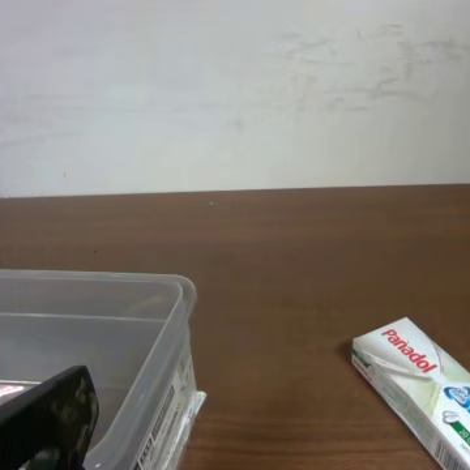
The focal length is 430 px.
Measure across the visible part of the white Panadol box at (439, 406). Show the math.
Actual span ≈ 5.2 cm
Edges: (415, 435), (469, 373)
Span in pixels = √((469 − 415)² + (435 − 373)²) = 82 px
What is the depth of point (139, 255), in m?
0.48
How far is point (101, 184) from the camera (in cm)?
63.1
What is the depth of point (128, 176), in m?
0.62
